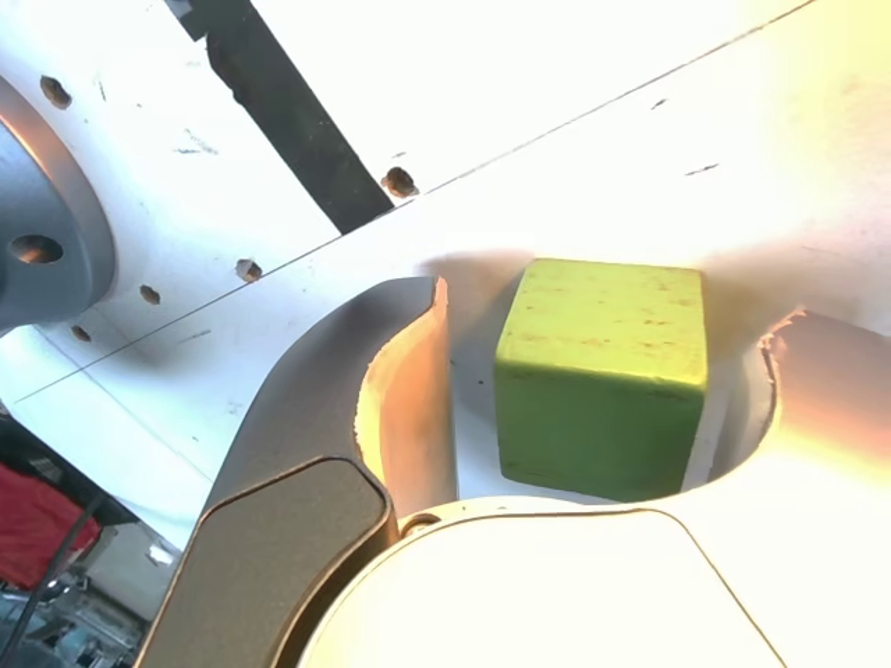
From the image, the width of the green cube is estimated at 4 cm.
